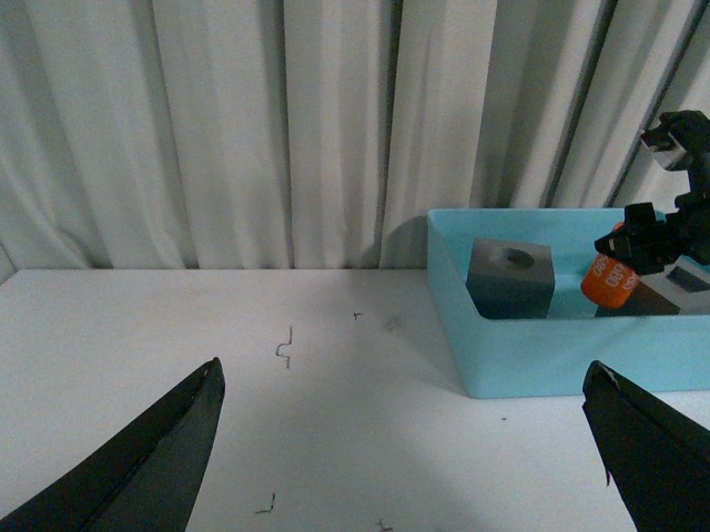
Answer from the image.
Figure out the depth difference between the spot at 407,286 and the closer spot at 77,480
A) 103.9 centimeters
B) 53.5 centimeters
B) 53.5 centimeters
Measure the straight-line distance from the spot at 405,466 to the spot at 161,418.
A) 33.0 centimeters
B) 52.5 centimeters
A) 33.0 centimeters
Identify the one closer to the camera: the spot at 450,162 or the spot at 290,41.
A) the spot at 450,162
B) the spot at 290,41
B) the spot at 290,41
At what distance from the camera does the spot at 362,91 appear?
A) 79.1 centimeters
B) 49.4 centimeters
B) 49.4 centimeters
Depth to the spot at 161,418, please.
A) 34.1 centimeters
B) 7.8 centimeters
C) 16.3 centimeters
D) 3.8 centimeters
B) 7.8 centimeters
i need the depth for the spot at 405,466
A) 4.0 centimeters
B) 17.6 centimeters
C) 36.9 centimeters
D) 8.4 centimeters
C) 36.9 centimeters
